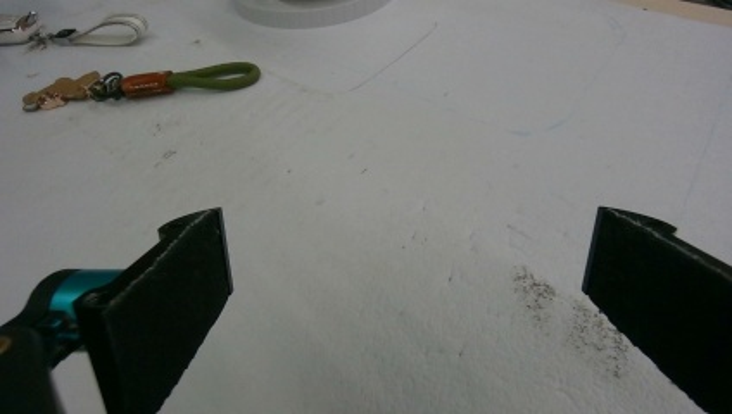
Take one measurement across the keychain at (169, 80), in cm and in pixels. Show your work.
Actual span ≈ 18.1 cm
Edge pixels: (27, 95), (259, 71)
Span in pixels = √((259 − 27)² + (95 − 71)²) = 233 px
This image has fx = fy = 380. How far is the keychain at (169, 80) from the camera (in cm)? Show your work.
Depth = focal length × actual span ÷ span in pixels = 380 × 18.1 ÷ 233 = 29.5 cm
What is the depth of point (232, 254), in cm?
18.8
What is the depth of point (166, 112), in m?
0.266
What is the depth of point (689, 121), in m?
0.224
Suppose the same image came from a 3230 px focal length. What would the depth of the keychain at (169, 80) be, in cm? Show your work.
Depth = focal length × actual span ÷ span in pixels = 3230 × 18.1 ÷ 233 = 250.9 cm
